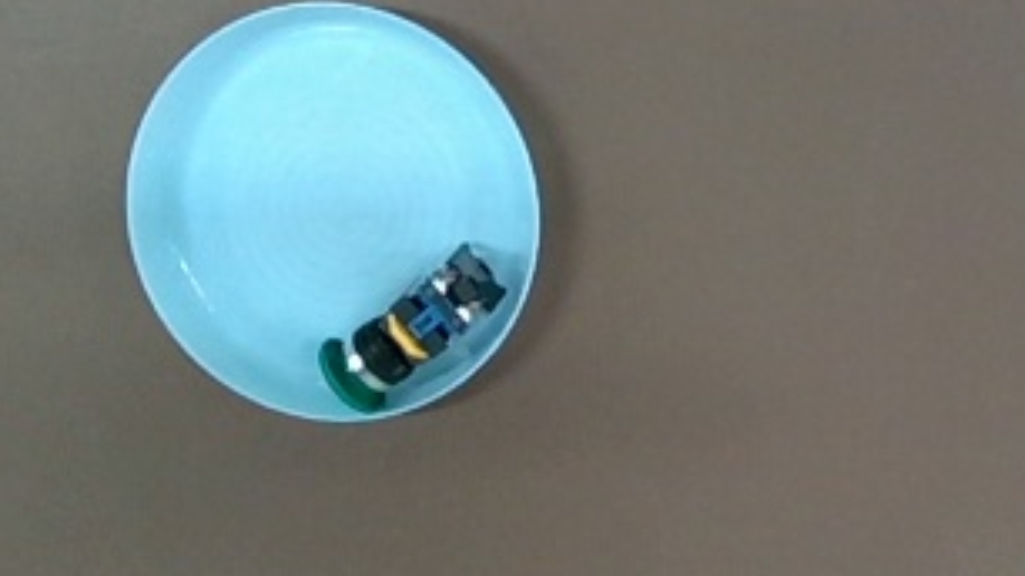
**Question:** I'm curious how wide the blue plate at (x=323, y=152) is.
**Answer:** ~18.4 cm.

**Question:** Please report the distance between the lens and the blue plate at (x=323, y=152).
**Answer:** ~57.6 cm.

